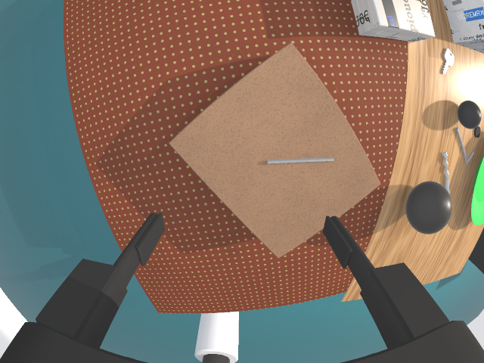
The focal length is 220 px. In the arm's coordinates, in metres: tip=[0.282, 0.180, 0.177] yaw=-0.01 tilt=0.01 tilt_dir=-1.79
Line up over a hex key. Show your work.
Hex key: at (463, 148)
Going straight down, the gripper lands at: (243, 172)
Error right in the image ≈ 0.330 m
Error up in the image ≈ 0.038 m
Image right, in the arm's axes = (cos(yaw), sin(yaw)) = (cos(-0.01), sin(-0.01)) = (1.000, -0.010)
Image up, in the arm's axes = (-sin(yaw), cos(yaw)) = (0.010, 1.000)
Move = error right × image right + error up × image up = 0.330 × (1.000, -0.010) + 0.038 × (0.010, 1.000) = (0.330, 0.035) m
Target = tip + move = (0.282, 0.180) + (0.330, 0.035) = (0.612, 0.215) m
Distance to move = √(0.330² + 0.035²) = 0.332 m
Lined up before moving (within 0.02 m)? 0.332 ≥ 0.02, so no
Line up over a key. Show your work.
Key: at (448, 60)
Going straight down, the gripper lands at: (243, 172)
Error right in the image ≈ 0.268 m
Error up in the image ≈ 0.156 m
Image right, in the arm's axes = (cos(yaw), sin(yaw)) = (cos(-0.01), sin(-0.01)) = (1.000, -0.010)
Image up, in the arm's axes = (-sin(yaw), cos(yaw)) = (0.010, 1.000)
Move = error right × image right + error up × image up = 0.268 × (1.000, -0.010) + 0.156 × (0.010, 1.000) = (0.270, 0.153) m
Target = tip + move = (0.282, 0.180) + (0.270, 0.153) = (0.552, 0.333) m
Distance to move = √(0.270² + 0.153²) = 0.310 m
Lined up before moving (within 0.02 m)? 0.310 ≥ 0.02, so no
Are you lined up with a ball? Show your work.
Ball: at (429, 207)
Going straight down, the gripper lands at: (243, 172)
Error right in the image ≈ 0.209 m
Error up in the image ≈ -0.030 m
Image right, in the arm's axes = (cos(yaw), sin(yaw)) = (cos(-0.01), sin(-0.01)) = (1.000, -0.010)
Image up, in the arm's axes = (-sin(yaw), cos(yaw)) = (0.010, 1.000)
Move = error right × image right + error up × image up = 0.209 × (1.000, -0.010) + (-0.030) × (0.010, 1.000) = (0.209, -0.032) m
Target = tip + move = (0.282, 0.180) + (0.209, -0.032) = (0.491, 0.148) m
Distance to move = √(0.209² + (-0.032)²) = 0.211 m
Lined up (within 0.02 m)? 0.211 ≥ 0.02, so no
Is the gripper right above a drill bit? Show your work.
Drill bit: at (446, 172)
Going straight down, the gripper lands at: (243, 172)
Error right in the image ≈ 0.293 m
Error up in the image ≈ 0.000 m
Image right, in the arm's axes = (cos(yaw), sin(yaw)) = (cos(-0.01), sin(-0.01)) = (1.000, -0.010)
Image up, in the arm's axes = (-sin(yaw), cos(yaw)) = (0.010, 1.000)
Move = error right × image right + error up × image up = 0.293 × (1.000, -0.010) + 0.000 × (0.010, 1.000) = (0.293, -0.003) m
Target = tip + move = (0.282, 0.180) + (0.293, -0.003) = (0.575, 0.177) m
Distance to move = √(0.293² + (-0.003)²) = 0.293 m
Lined up (within 0.02 m)? 0.293 ≥ 0.02, so no
